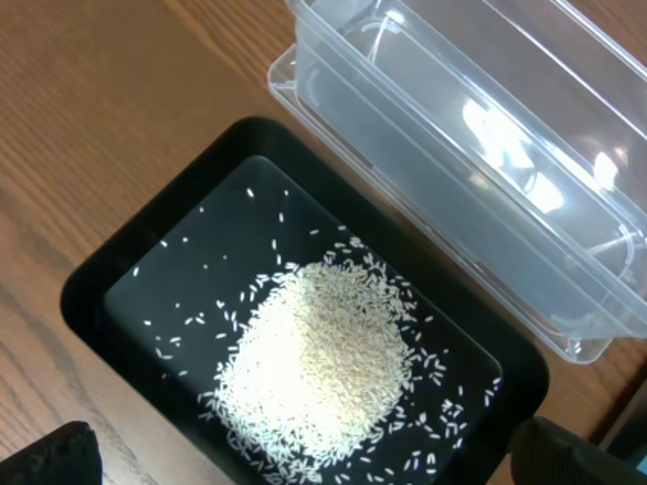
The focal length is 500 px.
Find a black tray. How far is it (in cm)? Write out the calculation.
Pixel: (196, 272)
Endpoints: (211, 459), (411, 241)
Size in pixels = sqrt((411 - 211)^2 + (459 - 241)^2) = 296 px
Physical size ≈ 20.1 cm
Depth = focal length * physical size / size in pixels = 500 * 20.1 / 296 = 34.0 cm
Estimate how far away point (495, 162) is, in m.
0.392
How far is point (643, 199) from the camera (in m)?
0.366
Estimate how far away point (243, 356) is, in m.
0.334
